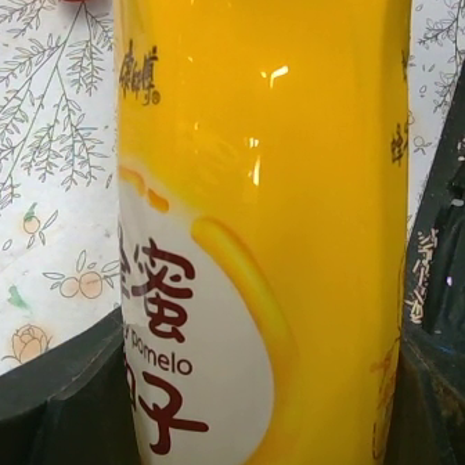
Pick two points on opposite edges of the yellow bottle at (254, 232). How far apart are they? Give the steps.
Actual span ≈ 4.4 cm
Edge pixels: (119, 232), (406, 232)
Span in the image = 406 - 119 = 287 px
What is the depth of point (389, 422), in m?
0.10
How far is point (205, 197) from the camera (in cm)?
7.2
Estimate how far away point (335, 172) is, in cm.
7.3
